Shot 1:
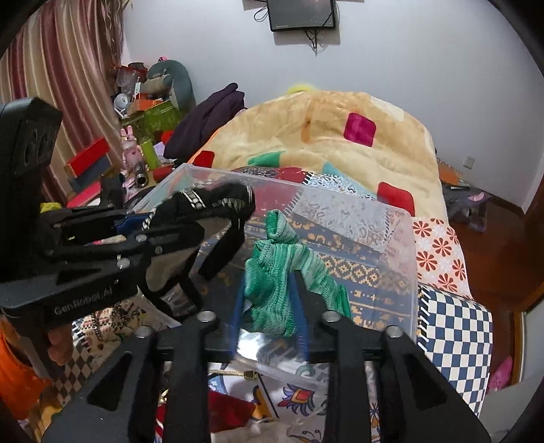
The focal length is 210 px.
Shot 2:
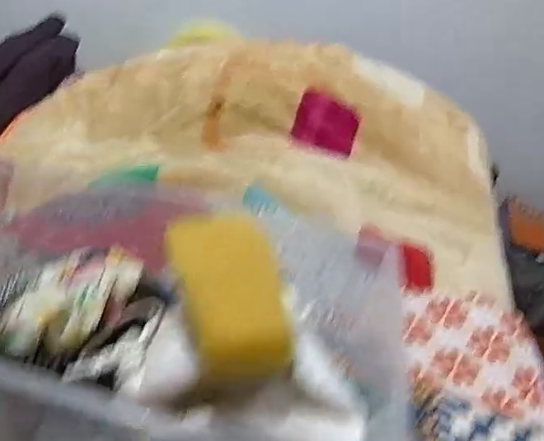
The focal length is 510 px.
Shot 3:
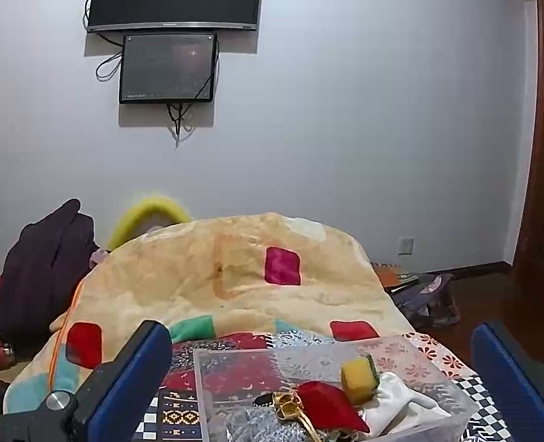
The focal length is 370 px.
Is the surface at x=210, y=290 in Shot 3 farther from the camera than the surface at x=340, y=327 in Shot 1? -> yes
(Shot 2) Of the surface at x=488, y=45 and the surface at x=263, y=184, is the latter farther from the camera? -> no
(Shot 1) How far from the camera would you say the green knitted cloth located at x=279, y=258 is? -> about 0.126 m
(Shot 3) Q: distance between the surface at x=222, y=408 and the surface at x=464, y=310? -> about 1.709 m
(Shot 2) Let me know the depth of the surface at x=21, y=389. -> about 0.151 m
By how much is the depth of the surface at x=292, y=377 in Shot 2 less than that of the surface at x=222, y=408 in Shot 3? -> 0.187 m
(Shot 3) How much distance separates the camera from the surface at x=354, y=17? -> about 1.490 m
